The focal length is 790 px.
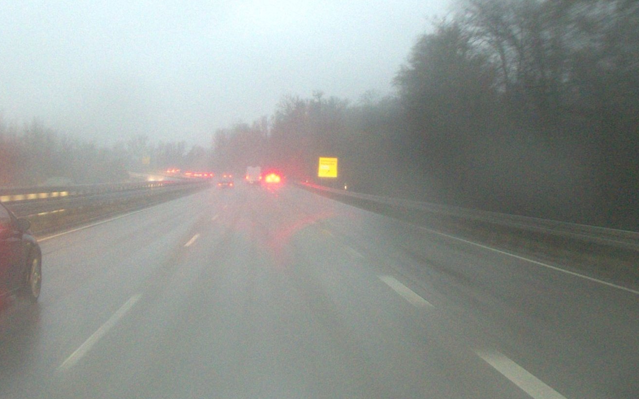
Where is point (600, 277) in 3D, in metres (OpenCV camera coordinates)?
(4.73, 1.26, 13.63)

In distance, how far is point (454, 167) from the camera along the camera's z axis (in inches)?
1660

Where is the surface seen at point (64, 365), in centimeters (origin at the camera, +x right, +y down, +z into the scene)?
(-211, 131, 644)

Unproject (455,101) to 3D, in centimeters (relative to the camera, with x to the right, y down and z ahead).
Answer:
(646, -449, 3801)

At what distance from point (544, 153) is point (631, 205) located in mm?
6332

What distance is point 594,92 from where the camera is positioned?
23.5 metres

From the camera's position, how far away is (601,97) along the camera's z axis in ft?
86.7

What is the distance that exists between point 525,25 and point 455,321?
63.1 ft

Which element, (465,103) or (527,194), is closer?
(527,194)

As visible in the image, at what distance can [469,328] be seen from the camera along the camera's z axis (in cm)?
832

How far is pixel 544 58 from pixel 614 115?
3.71 m

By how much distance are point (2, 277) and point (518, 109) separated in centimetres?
2452

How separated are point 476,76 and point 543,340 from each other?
30759 millimetres

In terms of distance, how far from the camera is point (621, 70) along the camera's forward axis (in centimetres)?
2219

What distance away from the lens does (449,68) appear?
38097 mm

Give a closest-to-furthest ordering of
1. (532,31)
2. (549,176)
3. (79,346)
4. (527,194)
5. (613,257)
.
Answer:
(79,346) < (613,257) < (532,31) < (549,176) < (527,194)

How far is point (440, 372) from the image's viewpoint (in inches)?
261

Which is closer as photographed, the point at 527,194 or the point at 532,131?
the point at 532,131

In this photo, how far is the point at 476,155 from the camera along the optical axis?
125ft

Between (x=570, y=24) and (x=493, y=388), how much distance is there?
19.3 m

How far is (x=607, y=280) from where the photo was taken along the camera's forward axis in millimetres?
13388

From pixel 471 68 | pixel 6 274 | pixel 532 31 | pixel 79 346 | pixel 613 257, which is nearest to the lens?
pixel 79 346

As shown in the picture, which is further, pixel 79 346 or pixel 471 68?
pixel 471 68
